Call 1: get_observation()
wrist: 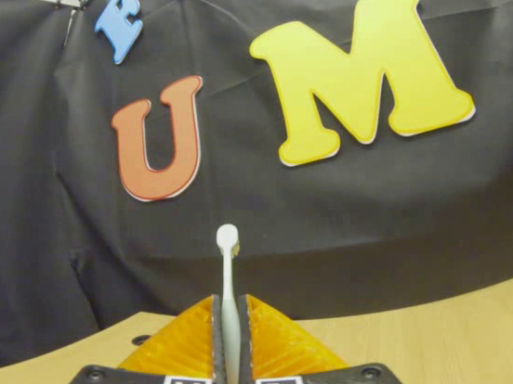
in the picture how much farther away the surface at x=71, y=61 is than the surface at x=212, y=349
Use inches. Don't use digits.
Thirty-one inches
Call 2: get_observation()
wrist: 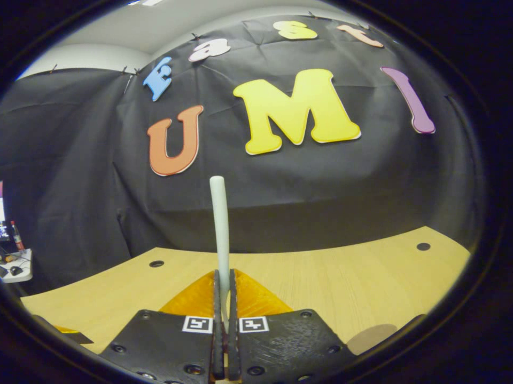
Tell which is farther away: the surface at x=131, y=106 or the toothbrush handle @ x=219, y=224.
The surface at x=131, y=106
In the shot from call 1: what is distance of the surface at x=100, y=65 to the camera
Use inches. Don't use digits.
Thirty-two inches
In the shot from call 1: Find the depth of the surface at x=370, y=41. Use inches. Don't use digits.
Seventeen inches
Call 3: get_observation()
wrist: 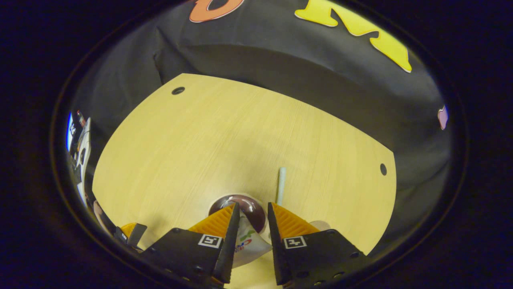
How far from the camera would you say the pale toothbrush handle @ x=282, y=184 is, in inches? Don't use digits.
Ten inches
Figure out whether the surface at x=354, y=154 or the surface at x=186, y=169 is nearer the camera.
The surface at x=186, y=169
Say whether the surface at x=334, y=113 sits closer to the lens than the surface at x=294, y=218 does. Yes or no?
No
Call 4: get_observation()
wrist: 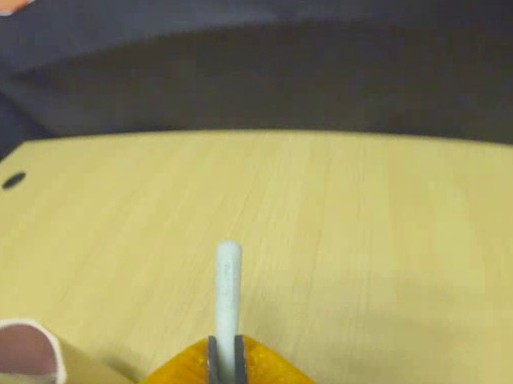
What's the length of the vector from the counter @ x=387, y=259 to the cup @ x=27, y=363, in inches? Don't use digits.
Eleven inches
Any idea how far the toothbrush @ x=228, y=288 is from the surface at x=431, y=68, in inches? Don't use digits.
Fourteen inches
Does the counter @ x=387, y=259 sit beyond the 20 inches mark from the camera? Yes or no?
No
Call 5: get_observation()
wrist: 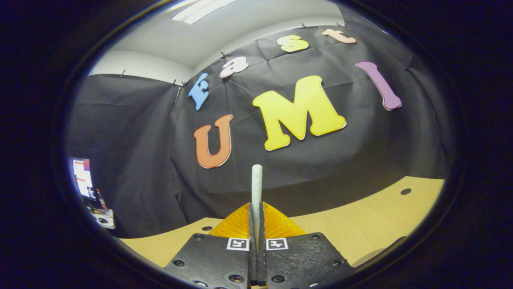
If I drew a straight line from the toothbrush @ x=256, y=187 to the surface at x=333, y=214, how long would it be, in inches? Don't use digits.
Seventeen inches
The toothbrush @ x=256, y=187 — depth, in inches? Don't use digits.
Six inches
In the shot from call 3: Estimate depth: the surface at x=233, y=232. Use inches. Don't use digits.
Three inches
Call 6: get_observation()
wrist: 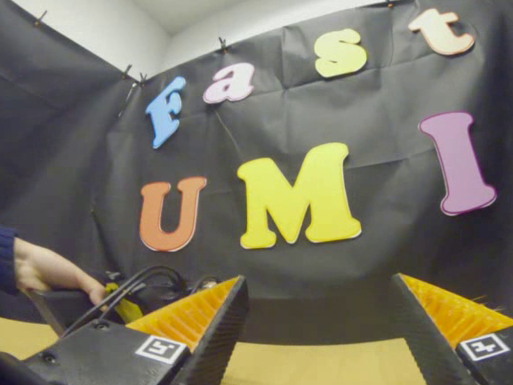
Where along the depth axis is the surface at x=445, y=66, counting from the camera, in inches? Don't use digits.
Twenty-five inches
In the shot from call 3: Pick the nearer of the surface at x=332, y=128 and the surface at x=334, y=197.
The surface at x=334, y=197
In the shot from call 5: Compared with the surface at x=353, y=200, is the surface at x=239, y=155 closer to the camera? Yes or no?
No
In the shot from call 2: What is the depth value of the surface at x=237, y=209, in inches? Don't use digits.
Twenty-one inches
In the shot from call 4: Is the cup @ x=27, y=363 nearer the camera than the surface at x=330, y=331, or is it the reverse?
The cup @ x=27, y=363
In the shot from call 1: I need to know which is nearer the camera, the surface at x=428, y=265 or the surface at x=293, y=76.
The surface at x=428, y=265
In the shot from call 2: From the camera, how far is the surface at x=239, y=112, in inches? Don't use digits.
Twenty-one inches
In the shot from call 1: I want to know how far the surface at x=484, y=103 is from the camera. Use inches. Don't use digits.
Fourteen inches
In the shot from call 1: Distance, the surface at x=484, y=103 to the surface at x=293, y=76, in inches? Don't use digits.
Fourteen inches
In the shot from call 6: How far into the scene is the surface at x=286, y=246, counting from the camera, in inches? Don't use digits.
Thirty inches
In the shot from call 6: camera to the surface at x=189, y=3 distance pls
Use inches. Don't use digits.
Seventy-nine inches
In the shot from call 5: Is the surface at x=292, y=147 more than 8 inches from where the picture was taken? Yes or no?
Yes
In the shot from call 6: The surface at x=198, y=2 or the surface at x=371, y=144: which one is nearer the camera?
The surface at x=371, y=144
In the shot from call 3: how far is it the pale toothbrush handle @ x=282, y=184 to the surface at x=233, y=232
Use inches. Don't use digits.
Seven inches
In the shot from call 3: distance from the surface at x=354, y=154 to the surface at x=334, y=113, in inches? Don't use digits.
Seven inches
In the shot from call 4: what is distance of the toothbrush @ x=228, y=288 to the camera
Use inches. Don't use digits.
Six inches
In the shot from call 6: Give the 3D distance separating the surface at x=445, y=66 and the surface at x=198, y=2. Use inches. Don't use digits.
Ninety-two inches
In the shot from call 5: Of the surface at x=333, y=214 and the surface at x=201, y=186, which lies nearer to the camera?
The surface at x=333, y=214
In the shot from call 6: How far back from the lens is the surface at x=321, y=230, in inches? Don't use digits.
Twenty-eight inches
